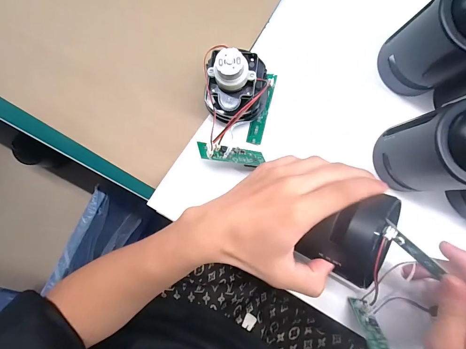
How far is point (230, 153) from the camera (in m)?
0.263
